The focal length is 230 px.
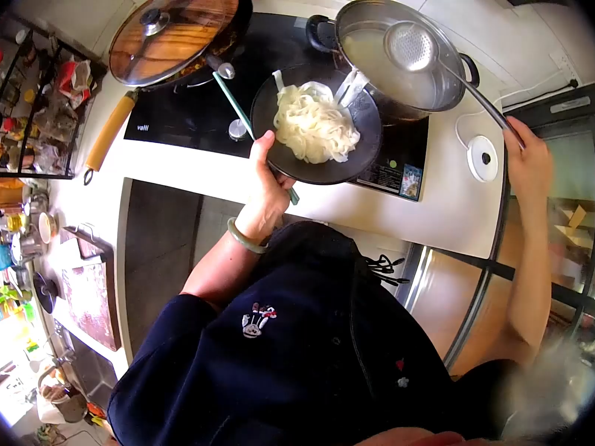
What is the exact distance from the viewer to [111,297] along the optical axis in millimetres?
507

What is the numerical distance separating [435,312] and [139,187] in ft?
5.71

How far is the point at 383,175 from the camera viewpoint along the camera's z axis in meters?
0.50

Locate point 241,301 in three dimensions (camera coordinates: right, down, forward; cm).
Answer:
(-6.0, 8.6, 23.6)

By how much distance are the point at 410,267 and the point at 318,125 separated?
1.29 metres

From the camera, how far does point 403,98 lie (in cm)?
39.8

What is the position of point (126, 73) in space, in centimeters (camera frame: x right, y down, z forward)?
(-33.2, -28.8, 27.8)

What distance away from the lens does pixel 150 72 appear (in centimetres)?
28.8

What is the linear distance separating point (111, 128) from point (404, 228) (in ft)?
2.15

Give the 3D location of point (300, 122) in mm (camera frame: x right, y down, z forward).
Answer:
(5, -147, 313)

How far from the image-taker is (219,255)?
31.3 cm

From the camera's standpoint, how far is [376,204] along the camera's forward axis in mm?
514

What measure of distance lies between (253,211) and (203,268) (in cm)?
11.9

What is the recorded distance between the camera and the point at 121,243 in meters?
0.54

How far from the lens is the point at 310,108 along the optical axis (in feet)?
1.02

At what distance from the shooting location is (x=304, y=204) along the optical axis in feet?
1.74
